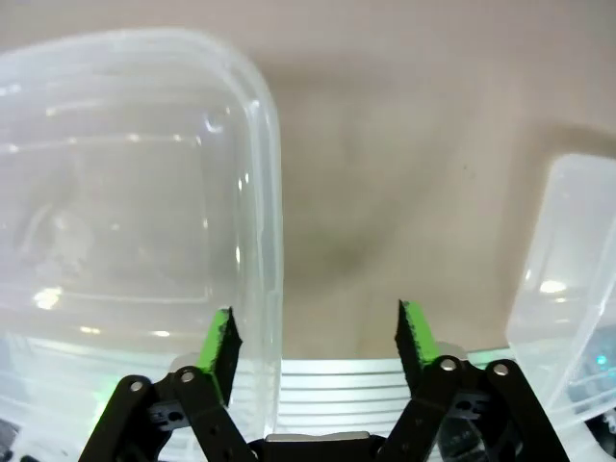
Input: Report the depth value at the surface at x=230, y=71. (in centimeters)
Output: 17.6 centimeters
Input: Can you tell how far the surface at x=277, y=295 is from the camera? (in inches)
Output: 9.3 inches
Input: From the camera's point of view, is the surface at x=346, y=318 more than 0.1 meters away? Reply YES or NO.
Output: YES
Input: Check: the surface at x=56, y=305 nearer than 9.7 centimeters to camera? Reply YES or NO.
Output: NO
